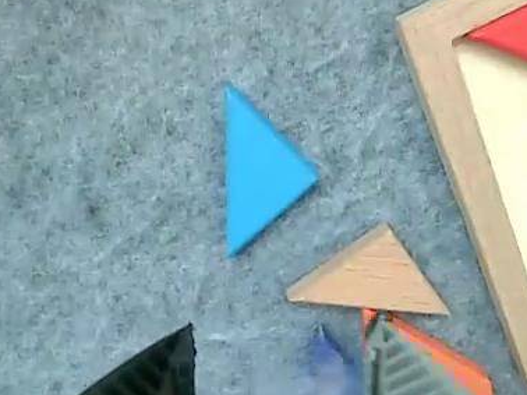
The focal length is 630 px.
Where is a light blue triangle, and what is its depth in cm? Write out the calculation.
Position in the image: (264, 173)
Opposite edges: (224, 170), (316, 168)
Size in pixels = √((316 − 224)² + (170 − 168)²) = 92 px
True size ≈ 2.4 cm
Depth = focal length × true size / size in pixels = 630 × 2.4 / 92 = 16.4 cm
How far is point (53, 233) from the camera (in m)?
0.18
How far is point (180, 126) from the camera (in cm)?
16.9
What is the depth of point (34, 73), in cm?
16.3
